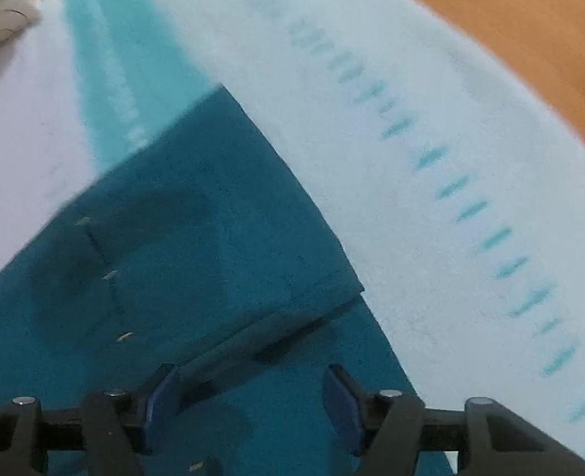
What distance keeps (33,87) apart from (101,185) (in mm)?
240

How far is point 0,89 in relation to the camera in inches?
15.24

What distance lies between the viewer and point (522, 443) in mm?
72

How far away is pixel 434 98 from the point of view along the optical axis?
0.238 m

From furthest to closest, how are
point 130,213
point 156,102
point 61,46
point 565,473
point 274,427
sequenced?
1. point 61,46
2. point 156,102
3. point 130,213
4. point 274,427
5. point 565,473

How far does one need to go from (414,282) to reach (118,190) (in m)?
0.171

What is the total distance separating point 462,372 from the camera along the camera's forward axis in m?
0.173

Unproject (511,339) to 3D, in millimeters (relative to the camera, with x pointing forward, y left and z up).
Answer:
(174, -105, -45)

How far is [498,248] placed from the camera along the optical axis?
0.193 metres

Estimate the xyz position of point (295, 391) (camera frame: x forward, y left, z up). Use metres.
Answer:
(0.168, -0.002, -0.064)

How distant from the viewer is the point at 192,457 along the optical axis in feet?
0.529

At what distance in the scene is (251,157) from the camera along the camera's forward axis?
230mm

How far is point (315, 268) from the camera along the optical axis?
188mm

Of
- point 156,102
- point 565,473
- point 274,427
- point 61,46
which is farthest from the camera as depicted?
point 61,46

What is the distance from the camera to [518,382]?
0.542 feet

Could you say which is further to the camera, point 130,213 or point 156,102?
point 156,102

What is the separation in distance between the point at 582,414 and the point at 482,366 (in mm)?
61

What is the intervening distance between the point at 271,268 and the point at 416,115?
129mm

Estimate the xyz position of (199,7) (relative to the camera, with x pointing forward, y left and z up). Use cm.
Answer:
(33.4, 7.9, 21.4)

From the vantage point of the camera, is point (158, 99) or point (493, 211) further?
point (158, 99)

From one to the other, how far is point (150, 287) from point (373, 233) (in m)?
0.115

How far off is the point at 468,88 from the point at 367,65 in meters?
0.067

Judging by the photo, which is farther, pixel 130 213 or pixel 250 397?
pixel 130 213
